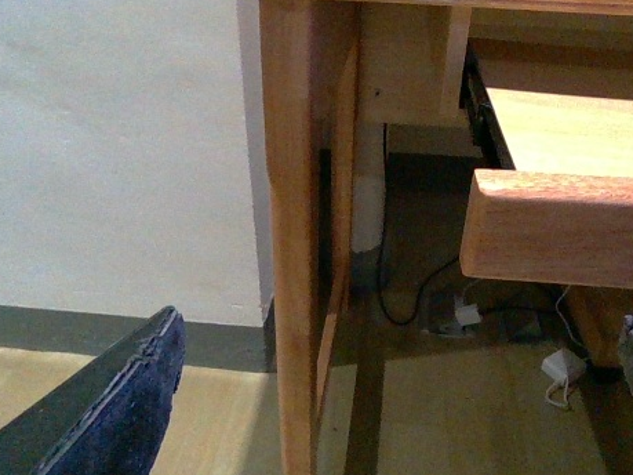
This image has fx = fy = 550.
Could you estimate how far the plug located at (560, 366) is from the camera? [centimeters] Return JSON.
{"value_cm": 99.3}
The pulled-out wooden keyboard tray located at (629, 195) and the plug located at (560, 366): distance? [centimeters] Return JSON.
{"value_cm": 87.9}
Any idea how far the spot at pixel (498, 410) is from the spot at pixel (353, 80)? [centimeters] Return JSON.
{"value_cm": 60.5}
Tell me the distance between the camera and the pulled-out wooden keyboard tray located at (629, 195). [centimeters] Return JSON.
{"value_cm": 21.6}
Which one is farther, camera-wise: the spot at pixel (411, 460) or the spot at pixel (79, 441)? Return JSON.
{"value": "spot at pixel (411, 460)"}
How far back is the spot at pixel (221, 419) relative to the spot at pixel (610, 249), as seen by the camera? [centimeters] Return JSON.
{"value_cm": 70.6}
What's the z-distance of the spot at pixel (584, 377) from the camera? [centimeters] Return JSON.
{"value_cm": 98.8}
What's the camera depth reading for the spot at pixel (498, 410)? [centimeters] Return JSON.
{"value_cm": 93.2}
